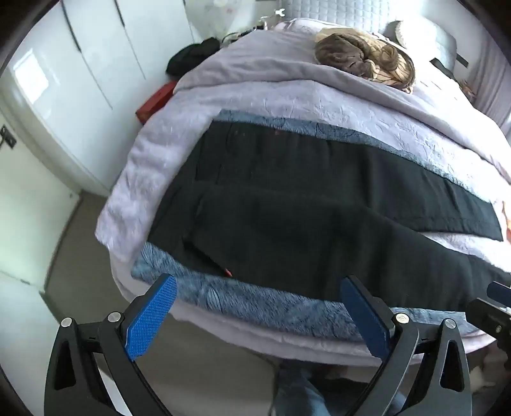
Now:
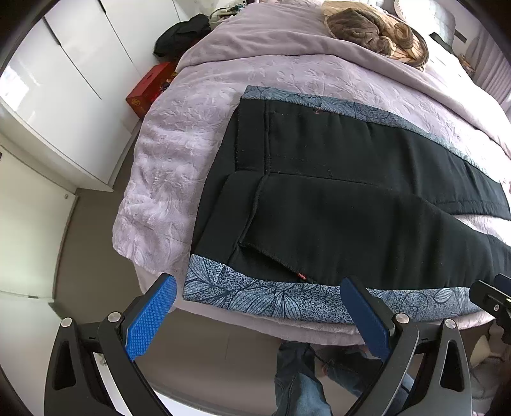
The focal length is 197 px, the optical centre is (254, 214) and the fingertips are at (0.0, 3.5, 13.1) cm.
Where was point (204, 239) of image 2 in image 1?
[156, 232]
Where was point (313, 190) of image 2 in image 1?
[251, 199]
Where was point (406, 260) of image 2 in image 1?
[342, 272]
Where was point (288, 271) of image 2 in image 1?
[217, 267]
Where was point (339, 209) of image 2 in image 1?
[273, 216]
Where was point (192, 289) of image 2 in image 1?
[138, 270]
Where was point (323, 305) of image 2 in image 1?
[243, 301]
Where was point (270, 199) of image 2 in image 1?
[213, 205]
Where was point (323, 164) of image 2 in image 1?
[271, 177]
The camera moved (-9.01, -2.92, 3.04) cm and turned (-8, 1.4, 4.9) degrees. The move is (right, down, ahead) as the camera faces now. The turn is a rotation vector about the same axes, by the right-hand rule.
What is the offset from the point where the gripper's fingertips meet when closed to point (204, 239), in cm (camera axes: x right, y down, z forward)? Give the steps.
Same point in image 1: (156, 232)
Lens distortion: too large to triangulate
Depth ≈ 24.1 cm
Right of the camera ≈ -6.4 cm
Down from the camera ≈ 3.1 cm
From the fingertips = (right, down, depth) - fingertips = (-6.4, 3.1, 24.1) - (0.0, 3.5, 13.1) = (-6.4, -0.4, 11.0) cm
Is that point where the fingertips would close? no
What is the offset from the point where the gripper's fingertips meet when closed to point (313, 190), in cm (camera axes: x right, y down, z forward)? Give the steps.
Same point in image 1: (251, 199)
Lens distortion: small
Corrected for the turn = (251, 199) rotated by (8, -1.4, -4.9) degrees = (244, 171)
Parallax in x = 244 - 313 = -69 px
Pixels from centre = 244 - 254 = -10 px
Depth = (focal length × move right - pixels from centre × move ahead) / parallax = (197 × (-9.01) - (-10) × 3.04) / (-69) = (-1774.97 - (-30.4)) / (-69) = -1744.57 / (-69) = 25.3 cm
Right of the camera ≈ 7.8 cm
Down from the camera ≈ -3.2 cm
From the fingertips = (right, down, depth) - fingertips = (7.8, -3.2, 25.3) - (0.0, 3.5, 13.1) = (7.8, -6.7, 12.2) cm
Is that point where the fingertips would close? no
